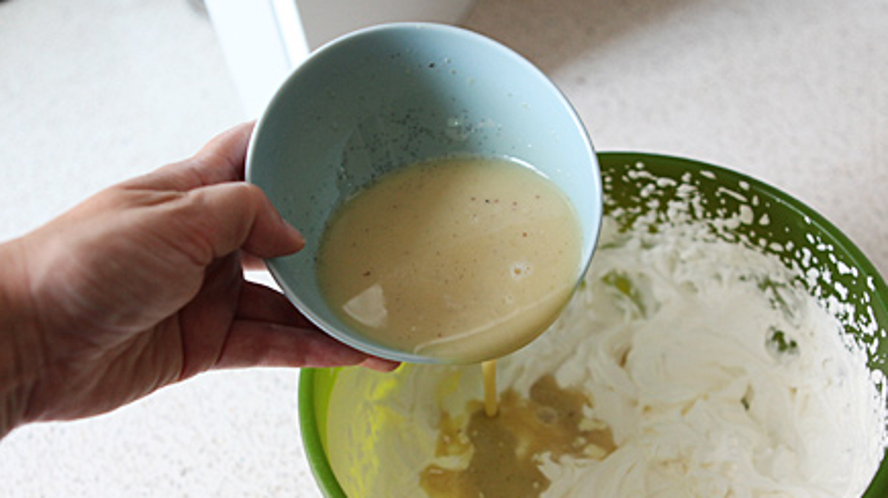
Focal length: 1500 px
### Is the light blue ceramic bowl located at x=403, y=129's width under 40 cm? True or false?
true

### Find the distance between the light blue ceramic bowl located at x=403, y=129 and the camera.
68.7 cm from the camera.

